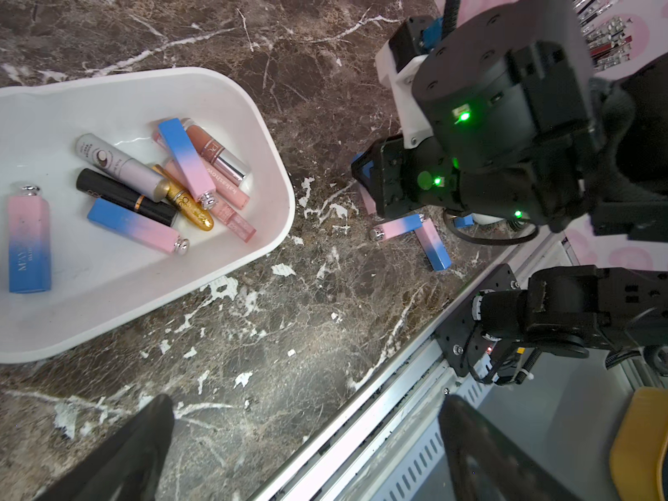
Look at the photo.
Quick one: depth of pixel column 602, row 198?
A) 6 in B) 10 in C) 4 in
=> A)
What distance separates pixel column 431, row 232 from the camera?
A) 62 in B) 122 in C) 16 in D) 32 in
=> C)
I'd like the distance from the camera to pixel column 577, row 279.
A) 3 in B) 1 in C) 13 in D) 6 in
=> C)
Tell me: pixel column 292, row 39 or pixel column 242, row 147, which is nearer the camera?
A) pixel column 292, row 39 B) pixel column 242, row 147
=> B)
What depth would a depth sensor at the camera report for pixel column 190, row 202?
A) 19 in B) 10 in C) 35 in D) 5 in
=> B)
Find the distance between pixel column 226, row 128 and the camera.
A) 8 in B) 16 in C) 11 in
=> C)
